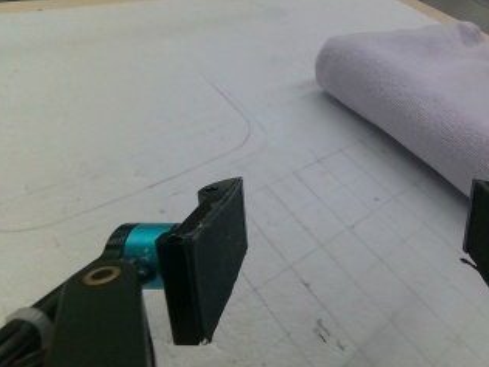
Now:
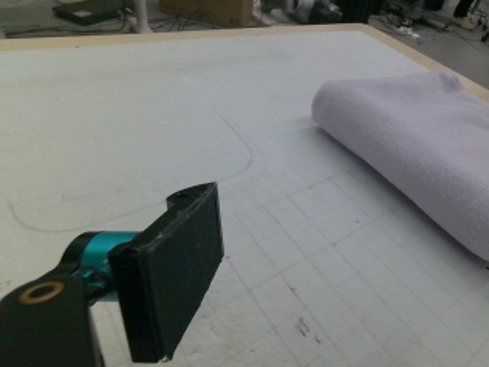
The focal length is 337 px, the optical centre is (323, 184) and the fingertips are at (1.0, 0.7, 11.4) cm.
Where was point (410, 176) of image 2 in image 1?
[435, 143]
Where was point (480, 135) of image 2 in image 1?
out of view
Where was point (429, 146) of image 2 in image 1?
[456, 106]
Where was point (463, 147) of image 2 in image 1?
out of view
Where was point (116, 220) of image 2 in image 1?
[92, 213]
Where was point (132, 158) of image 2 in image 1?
[109, 138]
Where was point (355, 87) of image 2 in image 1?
[365, 41]
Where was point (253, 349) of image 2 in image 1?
[264, 362]
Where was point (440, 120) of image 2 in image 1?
[463, 76]
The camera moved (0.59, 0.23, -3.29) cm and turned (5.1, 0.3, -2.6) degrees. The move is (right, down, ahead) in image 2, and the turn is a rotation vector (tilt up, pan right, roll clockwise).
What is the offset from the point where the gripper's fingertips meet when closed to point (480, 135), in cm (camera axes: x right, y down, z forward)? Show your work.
In image 1: out of view, so can't triangulate
Depth by eye ~ 29.2 cm
Right of the camera = (x - centre x) * depth / focal length = (480 - 323) * 29.2 / 337 = 13.6 cm
Down from the camera = (y - centre y) * depth / focal length = (135 - 184) * 29.2 / 337 = -4.2 cm
From the fingertips = (right, down, depth) - fingertips = (13.6, -4.2, 29.2) - (1.0, 0.7, 11.4) = (12.6, -4.9, 17.8) cm
Between the fingers? no
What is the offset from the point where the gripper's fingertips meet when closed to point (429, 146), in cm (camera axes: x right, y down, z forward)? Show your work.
In image 1: (456, 106)
Lens distortion: small
Without the rotation = (456, 106) rotated by (-5.1, -0.3, 2.6) degrees = (455, 143)
Disparity in x = 455 - 429 = 26 px
Pixels from centre = 455 - 323 = 132 px
Depth = (focal length * move right - pixels from centre * move ahead) / disparity = (337 * 0.59 - 132 * (-3.29)) / 26 = (198.83 - (-434.28)) / 26 = 633.11 / 26 = 24.4 cm
Right of the camera = (x - centre x) * depth / focal length = (429 - 323) * 24.4 / 337 = 7.7 cm
Down from the camera = (y - centre y) * depth / focal length = (146 - 184) * 24.4 / 337 = -2.8 cm
From the fingertips = (right, down, depth) - fingertips = (7.7, -2.8, 24.4) - (1.0, 0.7, 11.4) = (6.7, -3.5, 13.0) cm
Between the fingers? no
